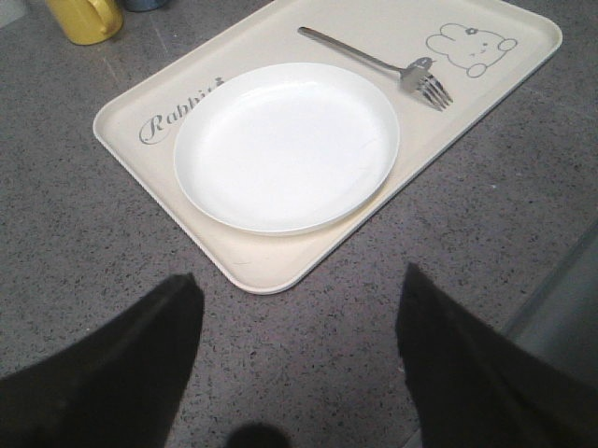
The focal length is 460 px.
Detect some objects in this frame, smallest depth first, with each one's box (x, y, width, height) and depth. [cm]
1. white plate: [175, 63, 225, 171], 38.5 cm
2. metal fork: [297, 26, 156, 85], 40.6 cm
3. beige tray: [93, 0, 469, 294], 43.0 cm

